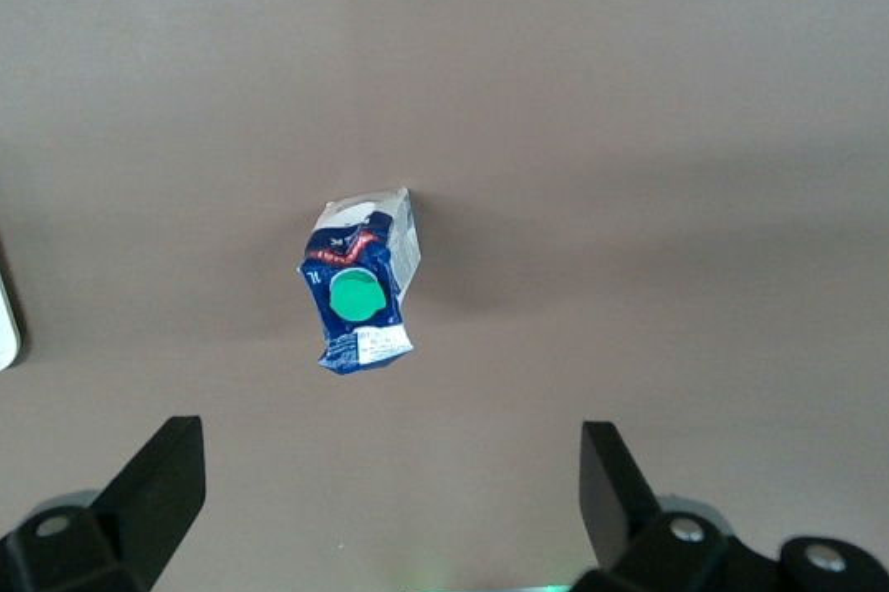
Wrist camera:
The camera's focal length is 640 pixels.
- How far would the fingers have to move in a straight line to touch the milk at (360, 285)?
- Around 23.8 cm, I'd say.
